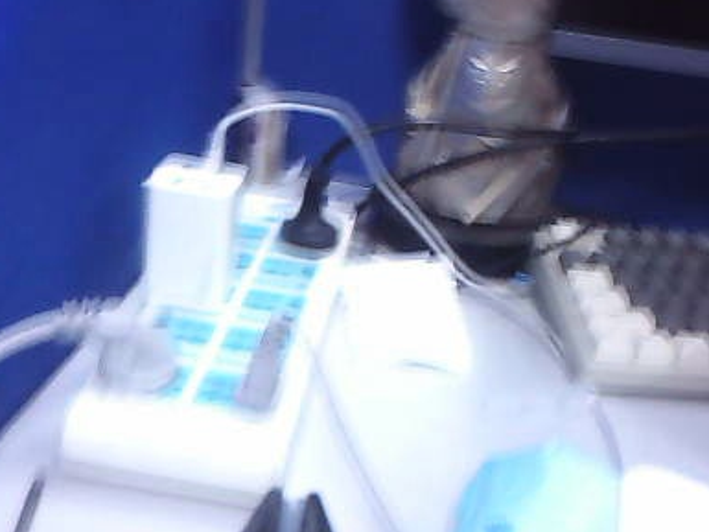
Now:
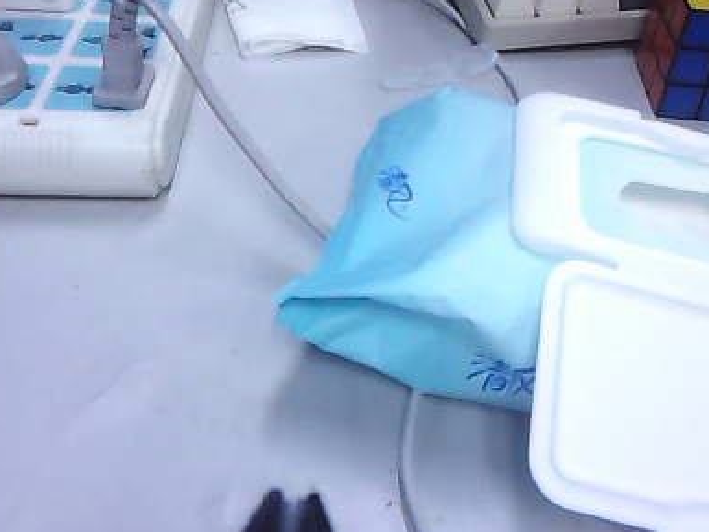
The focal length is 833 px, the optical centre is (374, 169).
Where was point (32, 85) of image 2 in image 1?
[179, 387]
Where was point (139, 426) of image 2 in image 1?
out of view
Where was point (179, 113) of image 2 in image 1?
[300, 420]
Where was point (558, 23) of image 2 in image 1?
[656, 373]
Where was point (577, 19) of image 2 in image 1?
[673, 371]
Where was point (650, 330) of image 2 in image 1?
out of view
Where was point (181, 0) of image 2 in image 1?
[309, 309]
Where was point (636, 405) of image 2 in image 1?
out of view
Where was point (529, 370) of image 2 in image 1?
out of view
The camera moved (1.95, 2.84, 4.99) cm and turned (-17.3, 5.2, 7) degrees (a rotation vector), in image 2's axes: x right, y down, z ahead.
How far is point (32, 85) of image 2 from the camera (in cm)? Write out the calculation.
Same point in image 1: (179, 387)
Lens distortion: small
With the camera's turn undone = (179, 387) rotated by (17.3, -5.2, -7) degrees = (118, 160)
Shift in x = 118 - 32 = 86 px
Pixels from centre = 118 - 374 = -256 px
Depth = (focal length * move right - pixels from centre * move ahead) / shift = (833 * 1.95 - (-256) * 4.99) / 86 = (1624.35 - (-1277.44)) / 86 = 2901.79 / 86 = 33.7 cm
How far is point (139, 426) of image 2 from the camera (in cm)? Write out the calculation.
Same point in image 1: out of view, so can't triangulate
Depth by eye ~ 25.2 cm
